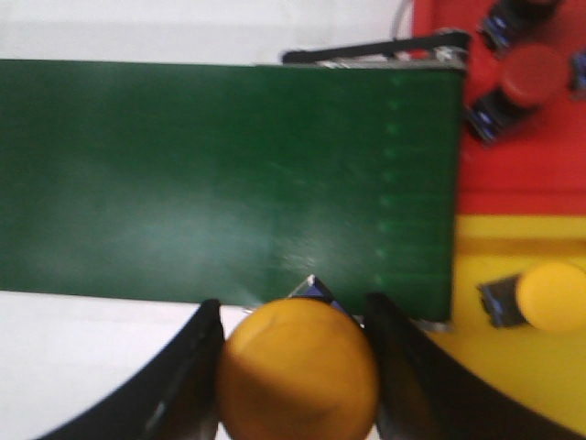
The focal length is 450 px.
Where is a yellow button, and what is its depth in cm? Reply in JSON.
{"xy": [552, 288], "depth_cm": 22.4}
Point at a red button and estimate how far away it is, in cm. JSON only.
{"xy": [536, 72], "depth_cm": 25.0}
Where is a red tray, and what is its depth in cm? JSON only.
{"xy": [532, 173], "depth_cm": 31.3}
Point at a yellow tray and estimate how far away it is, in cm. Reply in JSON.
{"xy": [534, 366], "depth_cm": 28.9}
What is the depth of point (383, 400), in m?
0.099
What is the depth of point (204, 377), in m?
0.092
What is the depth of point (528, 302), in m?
0.225
